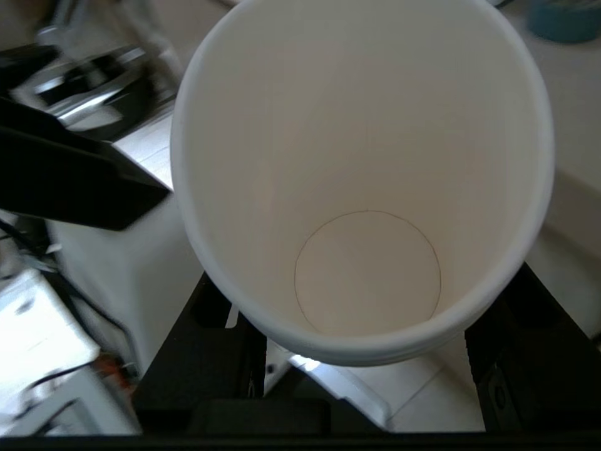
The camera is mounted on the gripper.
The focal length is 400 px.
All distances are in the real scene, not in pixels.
distance from pixel column 588, row 152 to pixel column 85, row 88?

249 centimetres

How far apart, point to point, are pixel column 91, row 52 and pixel column 161, row 115?

My estimate is 47 centimetres.

In terms of distance from the camera, by what margin does pixel column 113, row 62 exceed pixel column 2, row 308?

Approximately 58 centimetres.

When you look at this picture and think about how far things are from the camera, which would you say is nearer, pixel column 594, row 94 or pixel column 161, row 115?

Pixel column 594, row 94.

Please tell me the depth of pixel column 91, row 52 as seen from the camera.

It's roughly 228 centimetres from the lens.

How far does the camera sit from pixel column 85, row 88?

The camera is 232 centimetres from pixel column 85, row 88.

